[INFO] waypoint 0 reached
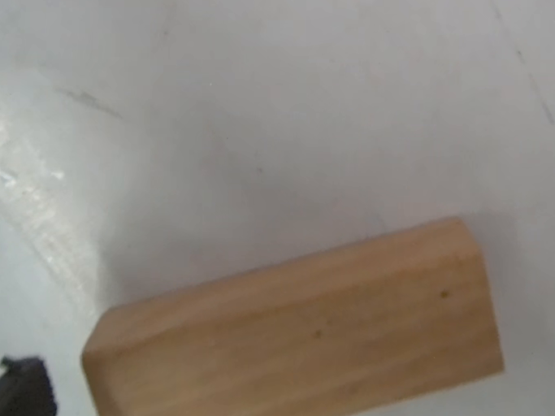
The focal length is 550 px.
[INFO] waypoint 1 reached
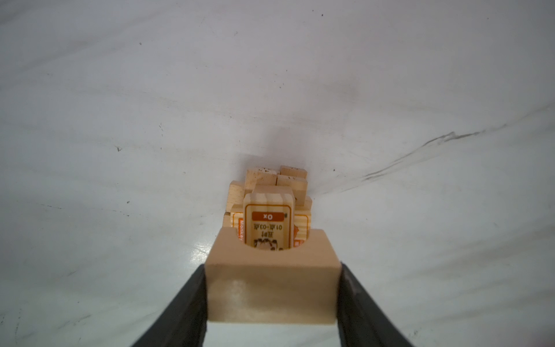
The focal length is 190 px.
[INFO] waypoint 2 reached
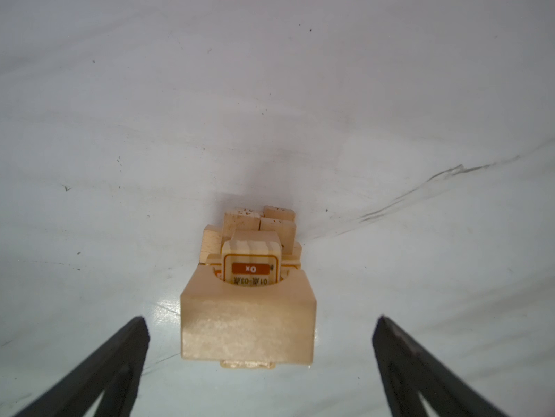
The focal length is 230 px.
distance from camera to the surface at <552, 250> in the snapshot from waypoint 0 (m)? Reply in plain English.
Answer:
The surface at <552, 250> in the snapshot from waypoint 0 sits 0.115 metres from the camera.
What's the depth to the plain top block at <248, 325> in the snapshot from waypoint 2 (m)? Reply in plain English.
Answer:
The distance between the lens and the plain top block at <248, 325> in the snapshot from waypoint 2 is 0.103 metres.
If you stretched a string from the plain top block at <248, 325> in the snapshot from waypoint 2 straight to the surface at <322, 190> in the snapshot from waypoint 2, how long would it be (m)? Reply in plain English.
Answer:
The segment joining the plain top block at <248, 325> in the snapshot from waypoint 2 and the surface at <322, 190> in the snapshot from waypoint 2 has a length of 0.126 metres.
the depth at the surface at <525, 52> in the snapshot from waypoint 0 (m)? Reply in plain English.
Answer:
The estimated depth of the surface at <525, 52> in the snapshot from waypoint 0 from the camera is 0.100 metres.
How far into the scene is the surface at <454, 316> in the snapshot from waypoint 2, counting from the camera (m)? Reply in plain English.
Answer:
The surface at <454, 316> in the snapshot from waypoint 2 lies at roughly 0.235 metres from the camera.
